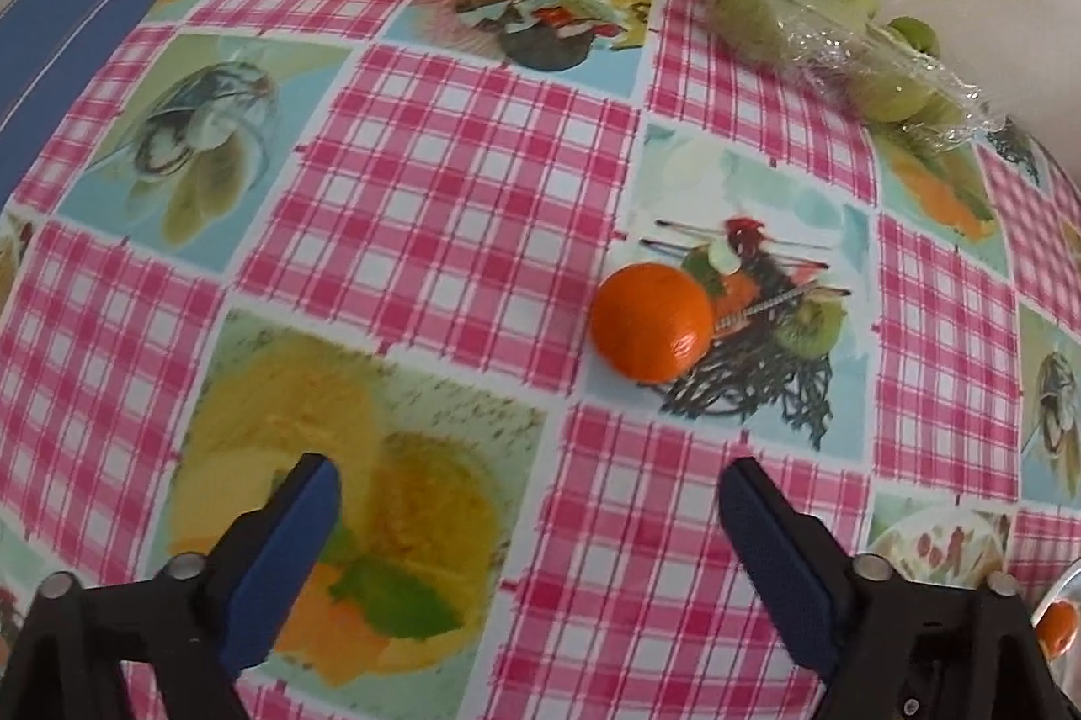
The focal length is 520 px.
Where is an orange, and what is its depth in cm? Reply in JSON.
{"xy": [650, 315], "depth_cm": 14.1}
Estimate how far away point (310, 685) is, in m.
0.120
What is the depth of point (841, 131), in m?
0.215
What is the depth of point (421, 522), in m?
0.144
